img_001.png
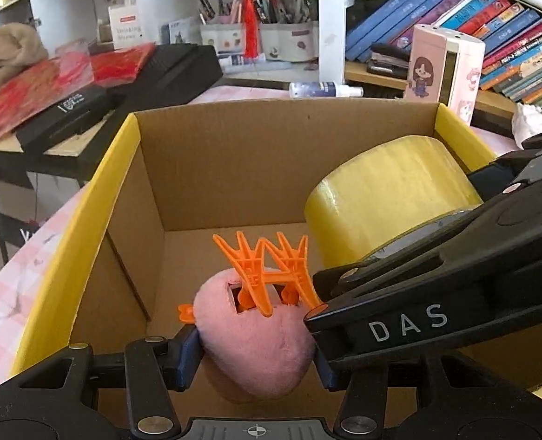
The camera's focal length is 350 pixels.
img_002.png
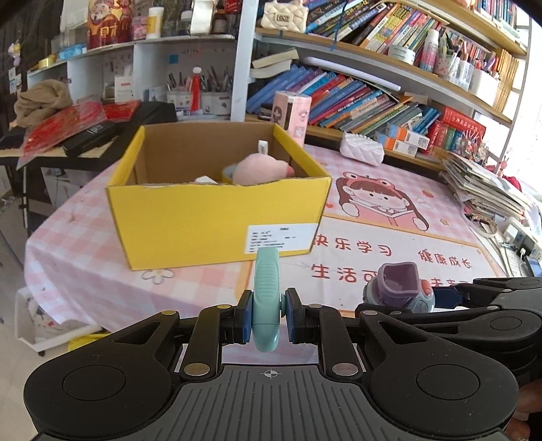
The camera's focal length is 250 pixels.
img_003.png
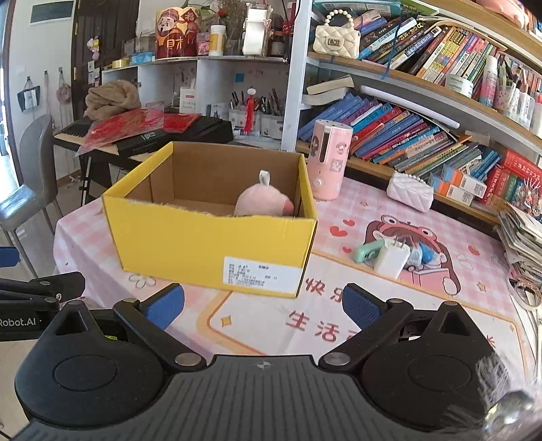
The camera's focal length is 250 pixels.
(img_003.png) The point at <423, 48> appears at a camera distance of 18.1 inches.
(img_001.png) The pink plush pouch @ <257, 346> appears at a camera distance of 4.3 inches.
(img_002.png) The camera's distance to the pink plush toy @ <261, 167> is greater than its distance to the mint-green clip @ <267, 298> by 7.2 inches.
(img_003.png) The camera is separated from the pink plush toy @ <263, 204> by 11.9 inches.
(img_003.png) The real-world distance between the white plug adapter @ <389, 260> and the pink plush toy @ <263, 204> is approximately 8.0 inches.
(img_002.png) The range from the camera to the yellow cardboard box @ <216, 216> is 10.1 inches.
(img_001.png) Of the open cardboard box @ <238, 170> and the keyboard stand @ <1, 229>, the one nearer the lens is the open cardboard box.
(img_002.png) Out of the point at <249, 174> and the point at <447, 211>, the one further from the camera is the point at <447, 211>.
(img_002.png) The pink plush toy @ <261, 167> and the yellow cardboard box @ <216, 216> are 3.7 inches apart.
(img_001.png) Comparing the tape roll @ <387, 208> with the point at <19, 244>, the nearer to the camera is the tape roll @ <387, 208>.
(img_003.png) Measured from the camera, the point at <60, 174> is 76.6 inches away.
